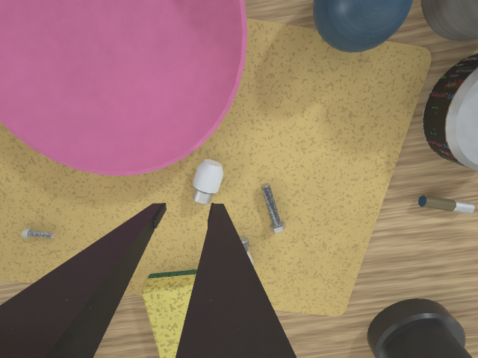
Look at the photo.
| TCP centering move for the bolt at (272, 209) | right by 57 mm, down by 38 mm |
| TCP centering move for the bowl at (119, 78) | left by 61 mm, up by 68 mm |
| TCP centering move for the bolt at (31, 233) | left by 157 mm, down by 63 mm |
| TCP centering move for the sponge | left by 36 mm, down by 129 mm |
| TCP centering move for the ball | right by 94 mm, up by 97 mm |
